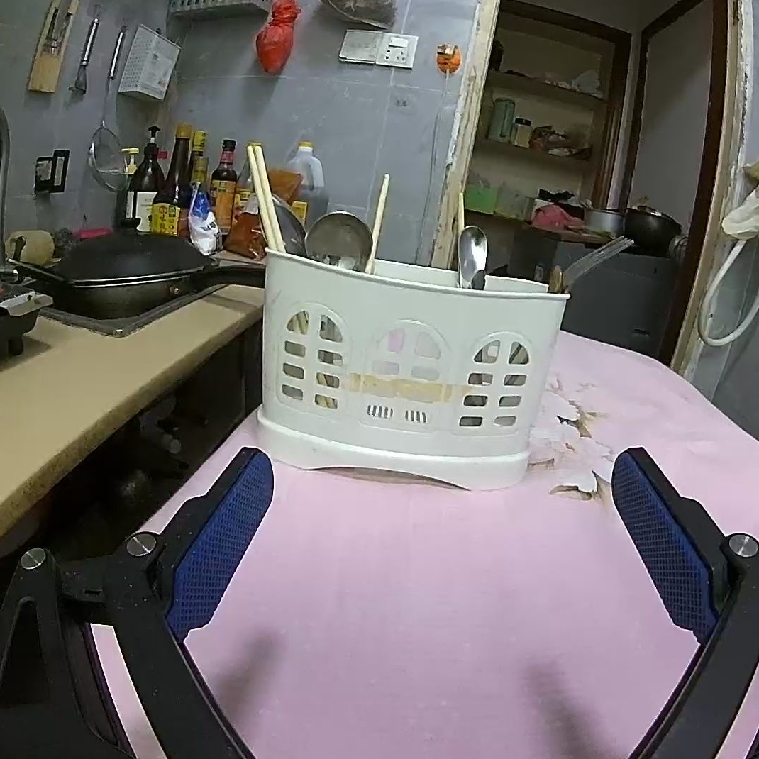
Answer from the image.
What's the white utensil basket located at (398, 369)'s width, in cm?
I'd put it at 17.3 cm.

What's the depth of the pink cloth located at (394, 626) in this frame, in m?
Looks like 0.152 m.

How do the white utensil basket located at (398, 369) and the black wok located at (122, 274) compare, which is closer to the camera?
It's the white utensil basket.

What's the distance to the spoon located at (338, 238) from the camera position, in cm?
The camera is 26.3 cm from the spoon located at (338, 238).

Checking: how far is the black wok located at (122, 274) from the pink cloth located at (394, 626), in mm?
Approximately 534 mm.

